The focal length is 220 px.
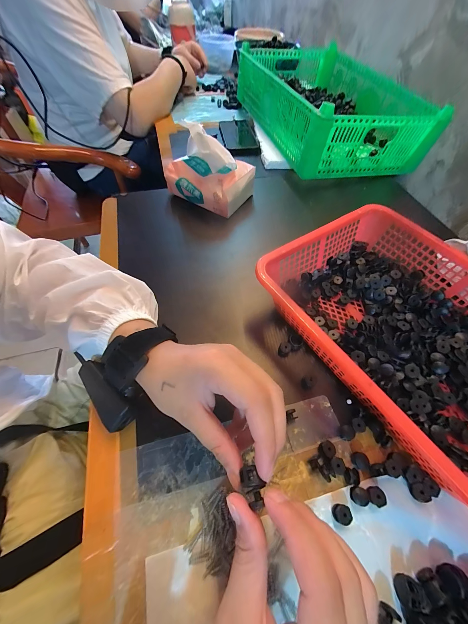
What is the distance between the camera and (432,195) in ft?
1.71

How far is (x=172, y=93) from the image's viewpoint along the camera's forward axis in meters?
0.63

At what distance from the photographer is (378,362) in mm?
242

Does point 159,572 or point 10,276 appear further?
point 10,276

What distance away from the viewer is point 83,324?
219mm

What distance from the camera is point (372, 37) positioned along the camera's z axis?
1.977 feet

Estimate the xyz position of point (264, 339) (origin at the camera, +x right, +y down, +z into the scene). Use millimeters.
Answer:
(45, 40, 323)

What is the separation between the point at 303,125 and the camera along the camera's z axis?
1.371 ft

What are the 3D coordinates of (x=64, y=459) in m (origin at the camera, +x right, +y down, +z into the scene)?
(-0.241, 0.210, 0.316)

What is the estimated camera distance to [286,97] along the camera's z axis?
445 mm

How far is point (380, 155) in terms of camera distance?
0.45 metres

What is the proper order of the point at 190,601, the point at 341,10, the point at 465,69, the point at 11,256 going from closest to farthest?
the point at 190,601, the point at 11,256, the point at 465,69, the point at 341,10

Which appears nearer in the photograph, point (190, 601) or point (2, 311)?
point (190, 601)

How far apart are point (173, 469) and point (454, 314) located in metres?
0.36

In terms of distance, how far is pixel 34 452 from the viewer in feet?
0.97

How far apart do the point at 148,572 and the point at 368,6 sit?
1166 millimetres

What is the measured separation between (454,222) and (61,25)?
35.60 inches

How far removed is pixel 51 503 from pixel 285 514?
0.31 metres

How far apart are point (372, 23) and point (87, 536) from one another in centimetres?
114.5

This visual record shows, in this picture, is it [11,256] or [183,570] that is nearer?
[183,570]

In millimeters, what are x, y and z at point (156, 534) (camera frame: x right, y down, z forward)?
(-64, 181, 181)

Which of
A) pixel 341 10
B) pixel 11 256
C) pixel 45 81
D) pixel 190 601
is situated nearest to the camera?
pixel 190 601

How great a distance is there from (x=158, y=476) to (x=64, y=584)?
0.18 metres
